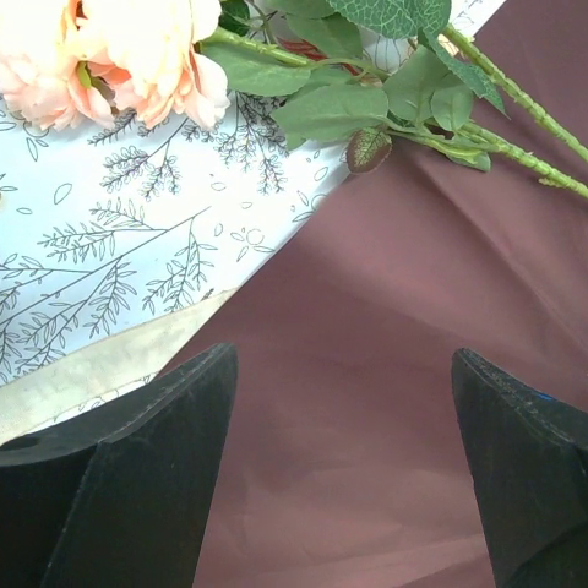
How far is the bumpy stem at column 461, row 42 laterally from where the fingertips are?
right: 5.2 cm
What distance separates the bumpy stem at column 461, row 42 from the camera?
21.3 cm
